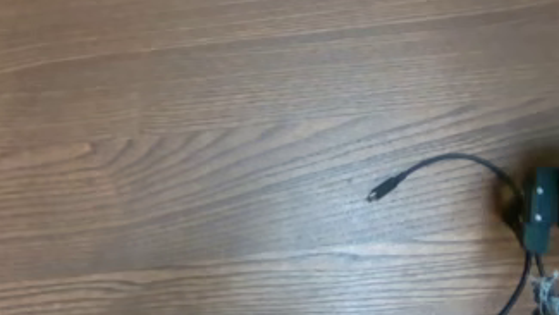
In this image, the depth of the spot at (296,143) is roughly 539 millimeters.
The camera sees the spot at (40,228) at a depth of 514 millimeters.
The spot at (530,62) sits 564 millimeters from the camera.
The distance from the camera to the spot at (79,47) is 555 millimeters.
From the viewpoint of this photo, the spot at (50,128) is 535 millimeters away.
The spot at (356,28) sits 567 millimeters from the camera.
